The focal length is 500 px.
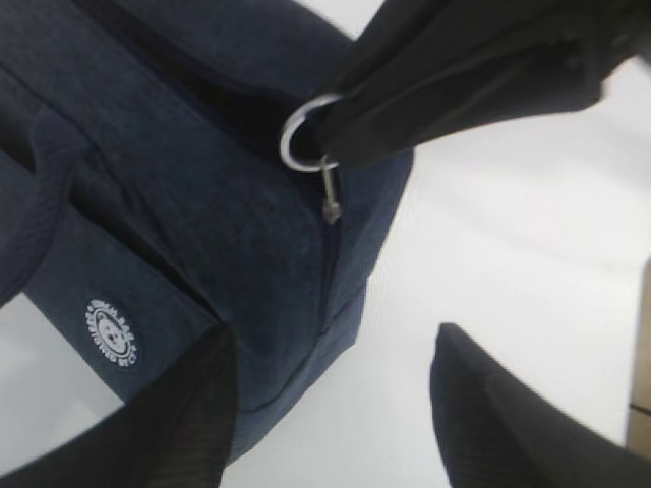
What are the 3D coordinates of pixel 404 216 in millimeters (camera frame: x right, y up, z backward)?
(58, 8, -371)

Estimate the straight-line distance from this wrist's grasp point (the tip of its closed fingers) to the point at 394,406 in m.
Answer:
0.200

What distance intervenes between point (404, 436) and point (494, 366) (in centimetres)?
22.2

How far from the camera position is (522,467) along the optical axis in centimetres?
7.0

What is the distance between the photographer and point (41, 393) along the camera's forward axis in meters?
0.285

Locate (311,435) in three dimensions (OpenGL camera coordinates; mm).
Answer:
(-8, -120, -289)

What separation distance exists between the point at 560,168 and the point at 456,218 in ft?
0.354

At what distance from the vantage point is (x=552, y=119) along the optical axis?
1.431ft

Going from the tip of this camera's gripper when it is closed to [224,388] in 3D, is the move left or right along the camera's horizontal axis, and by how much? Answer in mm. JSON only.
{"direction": "left", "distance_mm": 24}

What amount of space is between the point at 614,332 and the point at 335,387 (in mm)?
196

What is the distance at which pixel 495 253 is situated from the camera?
1.192 feet

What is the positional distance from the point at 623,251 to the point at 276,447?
0.287 meters

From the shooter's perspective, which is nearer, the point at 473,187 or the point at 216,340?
the point at 216,340

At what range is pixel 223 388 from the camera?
104 mm

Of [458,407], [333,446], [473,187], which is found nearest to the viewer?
[458,407]

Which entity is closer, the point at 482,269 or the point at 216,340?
the point at 216,340

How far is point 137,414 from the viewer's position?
8.0 centimetres

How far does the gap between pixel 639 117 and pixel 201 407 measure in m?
0.484

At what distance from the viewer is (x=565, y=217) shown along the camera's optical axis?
1.268 ft

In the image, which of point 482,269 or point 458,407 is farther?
point 482,269

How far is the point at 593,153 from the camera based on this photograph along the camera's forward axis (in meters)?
0.422

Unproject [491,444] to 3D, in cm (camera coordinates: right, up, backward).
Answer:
(2.7, -3.6, -8.3)

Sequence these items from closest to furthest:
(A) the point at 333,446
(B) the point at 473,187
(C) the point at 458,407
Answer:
(C) the point at 458,407
(A) the point at 333,446
(B) the point at 473,187

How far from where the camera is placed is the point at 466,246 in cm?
36.4

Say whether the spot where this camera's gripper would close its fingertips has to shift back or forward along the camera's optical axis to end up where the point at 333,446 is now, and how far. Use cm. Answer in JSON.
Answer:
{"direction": "forward", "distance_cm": 16.8}

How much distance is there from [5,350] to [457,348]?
0.291 metres

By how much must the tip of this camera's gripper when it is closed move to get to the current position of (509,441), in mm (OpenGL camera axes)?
(25, 3, 45)
